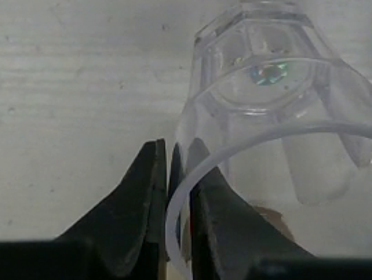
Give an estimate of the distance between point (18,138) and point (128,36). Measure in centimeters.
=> Around 6.5 cm
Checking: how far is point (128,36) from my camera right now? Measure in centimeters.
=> Around 20.2 cm
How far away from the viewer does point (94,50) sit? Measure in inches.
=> Around 8.1 in
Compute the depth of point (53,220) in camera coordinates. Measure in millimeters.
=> Around 243 mm
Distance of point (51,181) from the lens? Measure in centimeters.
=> Around 23.4 cm
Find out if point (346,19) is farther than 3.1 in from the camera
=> Yes
